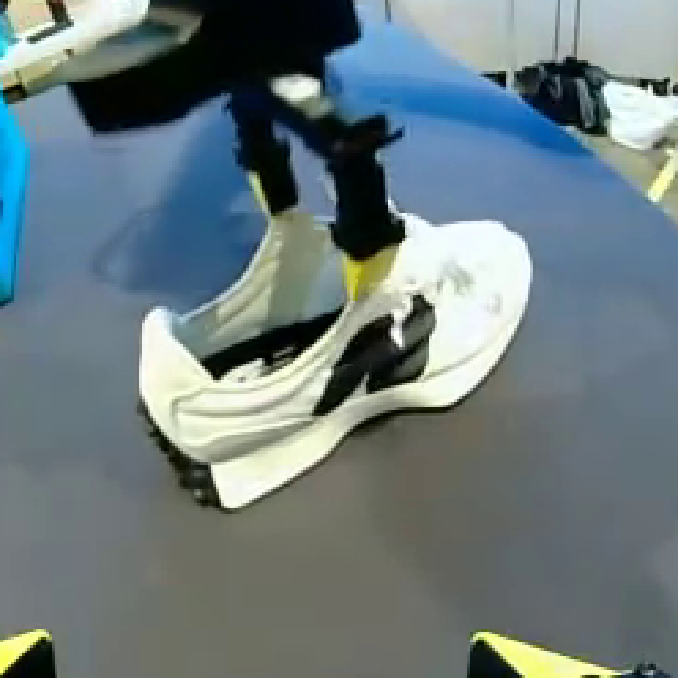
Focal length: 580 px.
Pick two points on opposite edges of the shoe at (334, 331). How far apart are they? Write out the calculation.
True size: about 13.5 cm
Edge pixels: (278, 216), (376, 418)
Size in the image = sqrt((376 - 278)^2 + (418 - 216)^2) = 225 px
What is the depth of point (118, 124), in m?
0.185
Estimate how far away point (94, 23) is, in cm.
145.3
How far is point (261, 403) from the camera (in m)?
0.303
